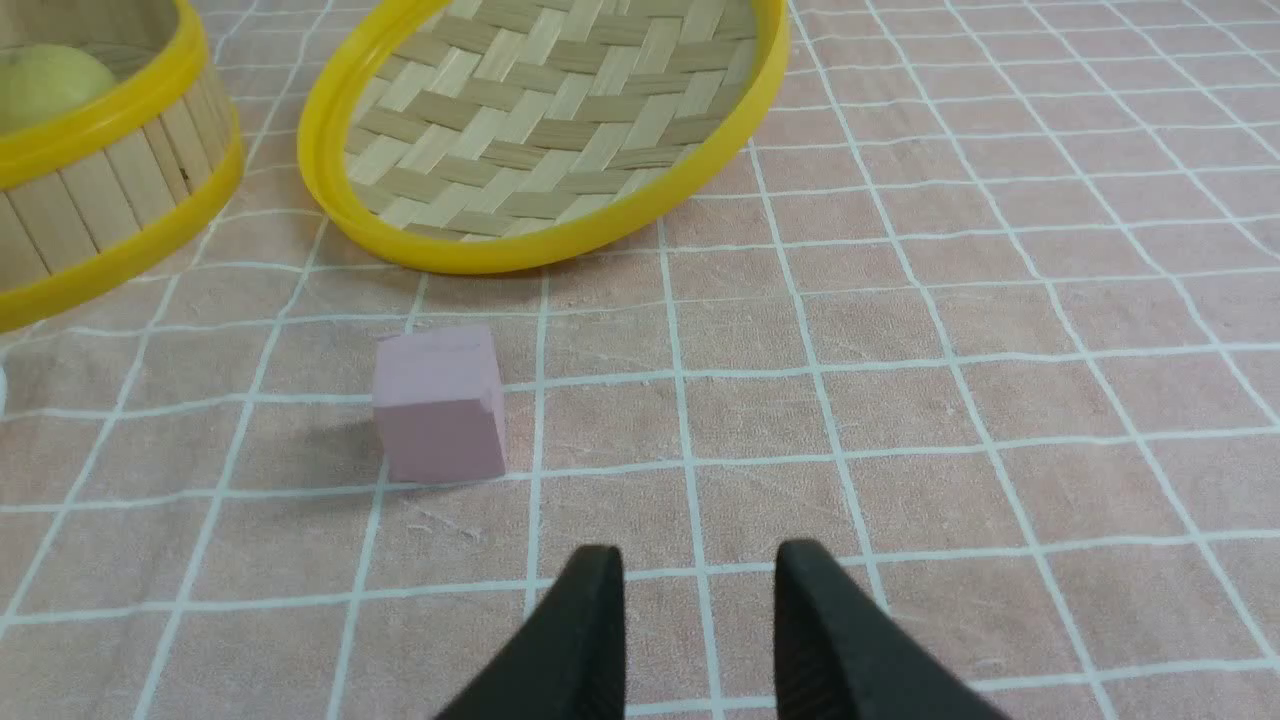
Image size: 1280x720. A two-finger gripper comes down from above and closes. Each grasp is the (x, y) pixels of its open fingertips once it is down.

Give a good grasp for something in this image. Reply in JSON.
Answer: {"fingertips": [[356, 440], [539, 413]]}

